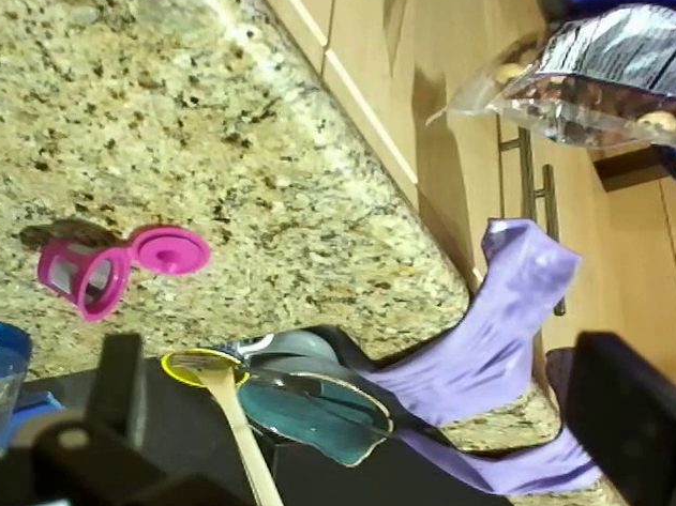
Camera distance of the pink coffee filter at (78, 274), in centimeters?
Looks like 47.8 cm.
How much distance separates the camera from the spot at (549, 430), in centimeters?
Estimated at 71.3 cm.
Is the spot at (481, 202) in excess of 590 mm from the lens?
Yes.
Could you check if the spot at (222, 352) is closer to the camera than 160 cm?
Yes.
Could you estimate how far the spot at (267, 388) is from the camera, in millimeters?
Depth: 870 mm.
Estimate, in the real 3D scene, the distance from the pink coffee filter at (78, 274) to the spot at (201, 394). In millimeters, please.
It comes to 587 mm.
